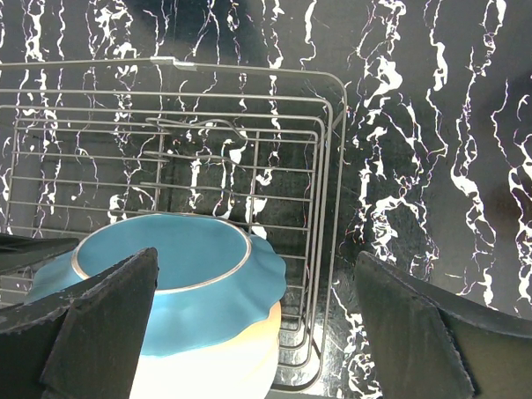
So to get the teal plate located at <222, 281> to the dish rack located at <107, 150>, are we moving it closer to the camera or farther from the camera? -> farther
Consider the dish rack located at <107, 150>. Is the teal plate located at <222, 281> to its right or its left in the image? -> right
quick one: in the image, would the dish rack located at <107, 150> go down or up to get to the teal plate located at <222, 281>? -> down
